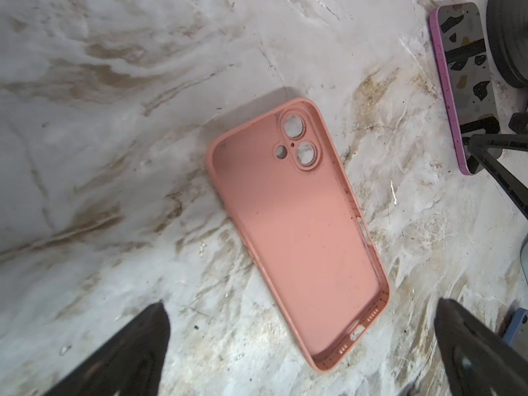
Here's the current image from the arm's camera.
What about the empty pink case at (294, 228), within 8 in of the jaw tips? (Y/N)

Y.

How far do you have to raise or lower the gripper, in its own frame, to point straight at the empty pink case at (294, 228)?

Down by 1.0 in.

